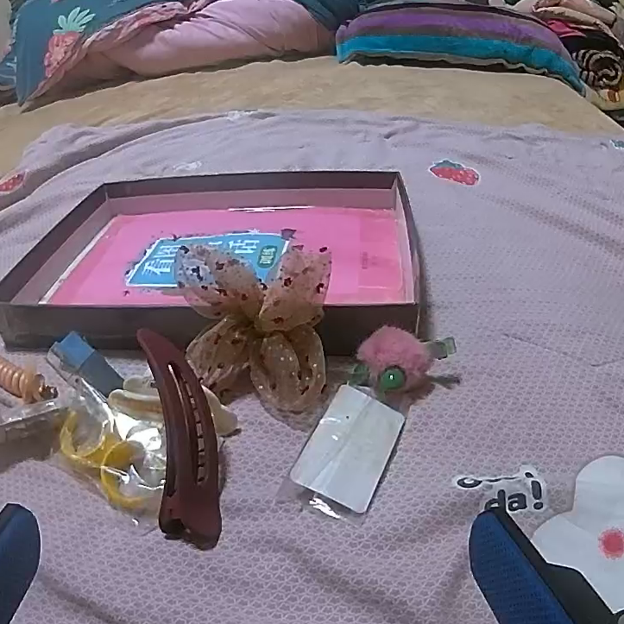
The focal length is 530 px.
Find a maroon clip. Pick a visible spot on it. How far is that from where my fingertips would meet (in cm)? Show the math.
Where the fingertips would meet: at (259, 511), depth ≈ 12.9 cm
Maroon clip: at (190, 508), depth ≈ 23.8 cm
Forward = object depth − fingertip depth = 23.8 − 12.9 = 10.9 cm
Right of the fingertips ≈ -3.1 cm
Down from the fingertips ≈ 3.0 cm
Straight-line distance = √(forward² + right² + down²) = √(10.9² + (-3.1)² + 3.0²) = 11.7 cm
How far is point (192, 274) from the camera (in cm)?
28.7
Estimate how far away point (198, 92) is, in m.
1.035
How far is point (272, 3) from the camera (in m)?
1.188
